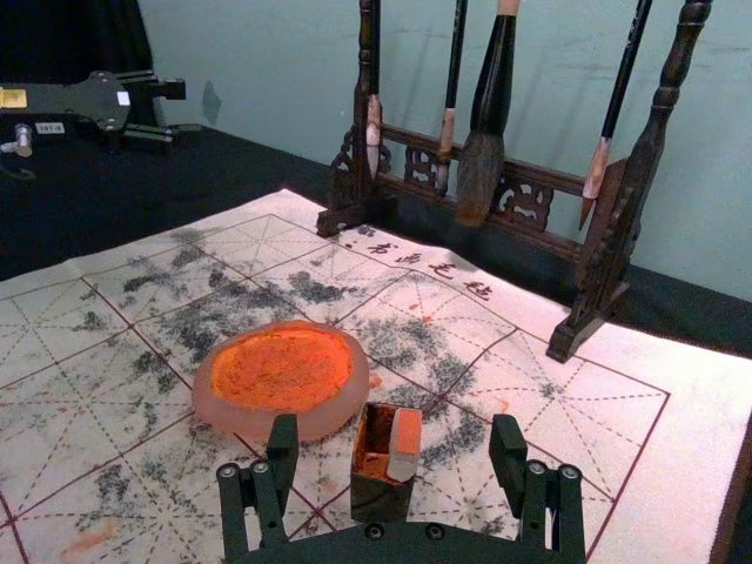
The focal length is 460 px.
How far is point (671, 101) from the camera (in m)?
0.251
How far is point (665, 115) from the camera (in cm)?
25.5
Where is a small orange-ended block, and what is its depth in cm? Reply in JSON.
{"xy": [408, 420], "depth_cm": 18.2}
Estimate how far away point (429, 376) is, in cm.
29.1
